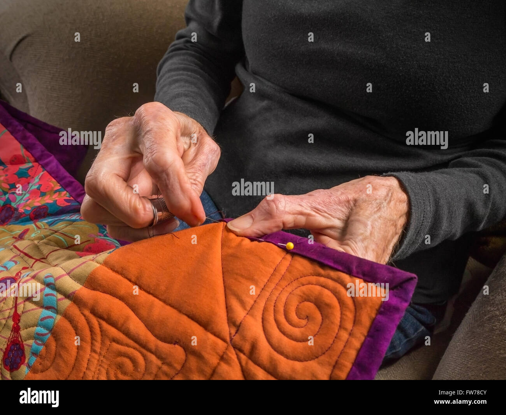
The sweater cuff at (415, 214) has a depth from the camera of 0.413 metres.
